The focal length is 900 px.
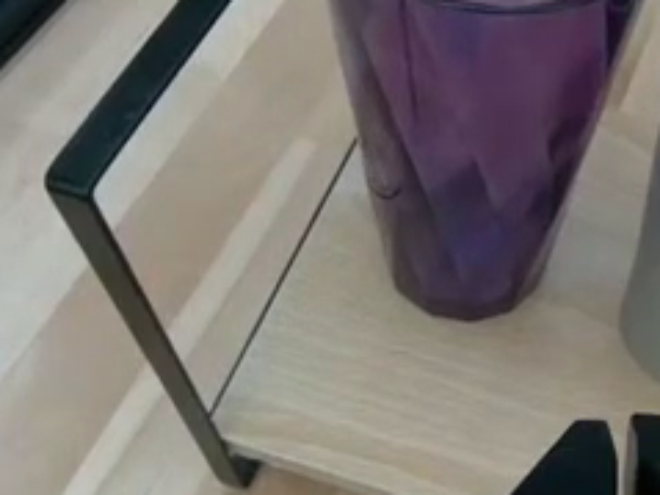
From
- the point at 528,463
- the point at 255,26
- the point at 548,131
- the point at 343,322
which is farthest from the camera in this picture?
the point at 255,26

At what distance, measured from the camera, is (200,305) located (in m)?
0.39

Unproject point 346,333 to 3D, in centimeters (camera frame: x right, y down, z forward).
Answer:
(0.7, 3.1, 33.0)

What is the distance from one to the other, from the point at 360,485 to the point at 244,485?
0.06 m

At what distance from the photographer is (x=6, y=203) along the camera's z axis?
42.9 cm

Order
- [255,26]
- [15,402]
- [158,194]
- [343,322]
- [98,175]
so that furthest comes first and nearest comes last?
[255,26]
[158,194]
[15,402]
[343,322]
[98,175]

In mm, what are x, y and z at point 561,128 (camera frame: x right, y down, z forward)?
(62, -32, 234)

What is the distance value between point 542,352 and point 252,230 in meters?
0.15

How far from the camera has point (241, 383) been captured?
32.2 cm

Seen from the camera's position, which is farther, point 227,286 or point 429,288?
point 227,286

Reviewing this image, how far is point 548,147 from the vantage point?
0.24 meters

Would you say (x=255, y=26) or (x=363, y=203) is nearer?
(x=363, y=203)

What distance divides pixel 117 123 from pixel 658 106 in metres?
0.32

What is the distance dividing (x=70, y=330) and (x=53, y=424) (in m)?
0.04

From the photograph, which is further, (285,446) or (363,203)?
(363,203)

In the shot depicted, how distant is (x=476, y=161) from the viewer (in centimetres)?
24.1

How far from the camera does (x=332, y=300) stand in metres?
0.34

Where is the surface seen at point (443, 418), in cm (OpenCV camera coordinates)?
(3.9, 5.9, 30.7)

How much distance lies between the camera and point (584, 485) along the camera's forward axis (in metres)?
0.08

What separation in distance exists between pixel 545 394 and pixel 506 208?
0.08 meters

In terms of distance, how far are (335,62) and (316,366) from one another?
20.1 centimetres

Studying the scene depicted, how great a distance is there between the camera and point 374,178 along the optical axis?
281 mm

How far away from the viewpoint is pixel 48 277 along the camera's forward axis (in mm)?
405
